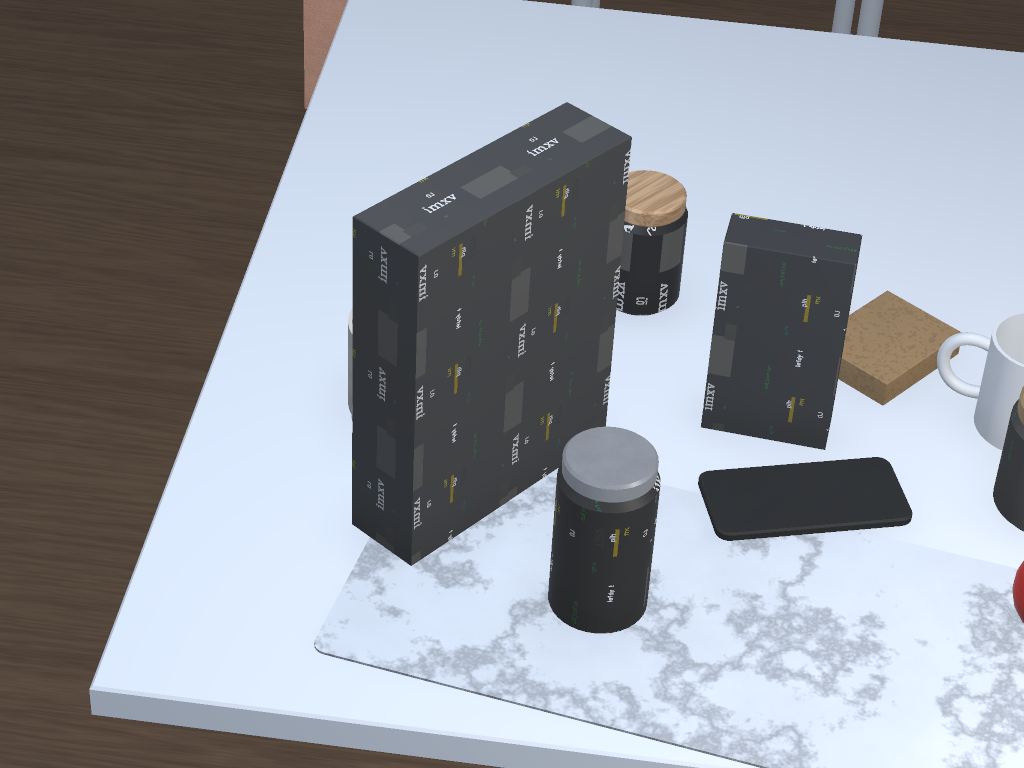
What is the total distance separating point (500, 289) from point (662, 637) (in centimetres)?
26.4

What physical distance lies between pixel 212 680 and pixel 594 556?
26.7 cm

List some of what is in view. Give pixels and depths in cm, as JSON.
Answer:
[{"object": "jar", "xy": [604, 530], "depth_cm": 154.0}]

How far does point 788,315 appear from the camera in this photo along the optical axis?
170.5 centimetres

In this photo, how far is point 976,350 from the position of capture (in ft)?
6.166

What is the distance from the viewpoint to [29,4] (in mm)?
3618

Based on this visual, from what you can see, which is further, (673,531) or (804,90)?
(804,90)

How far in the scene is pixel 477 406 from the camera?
5.306 feet

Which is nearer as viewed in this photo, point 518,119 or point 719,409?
point 719,409

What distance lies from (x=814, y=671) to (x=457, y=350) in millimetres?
325

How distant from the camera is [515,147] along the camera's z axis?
1.584 m

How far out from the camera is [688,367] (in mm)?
1846

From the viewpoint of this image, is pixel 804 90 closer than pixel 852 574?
No

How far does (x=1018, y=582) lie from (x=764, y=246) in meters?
0.296

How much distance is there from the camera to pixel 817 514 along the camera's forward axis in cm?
170.2

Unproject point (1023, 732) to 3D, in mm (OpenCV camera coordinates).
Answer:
(339, 231, 1554)

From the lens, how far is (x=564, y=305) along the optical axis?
5.380 ft

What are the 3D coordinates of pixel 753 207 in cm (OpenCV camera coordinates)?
(20.8, -15.2, 202.3)
